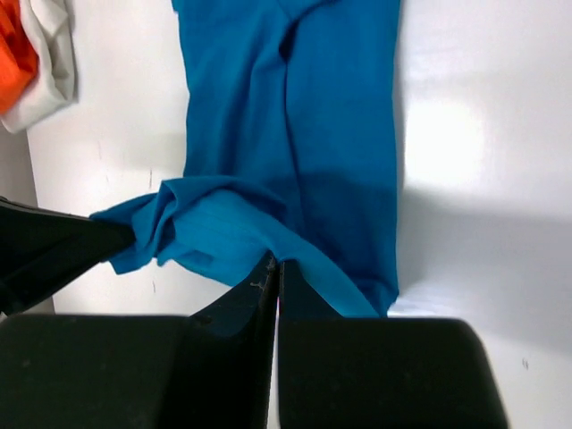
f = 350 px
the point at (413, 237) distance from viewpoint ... 24 cm
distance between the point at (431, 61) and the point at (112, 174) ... 38 cm
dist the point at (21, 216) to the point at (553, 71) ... 32 cm
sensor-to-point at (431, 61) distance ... 21 cm
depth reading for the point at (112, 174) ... 43 cm
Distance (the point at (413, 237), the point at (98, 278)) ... 45 cm
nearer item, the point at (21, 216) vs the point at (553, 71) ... the point at (553, 71)
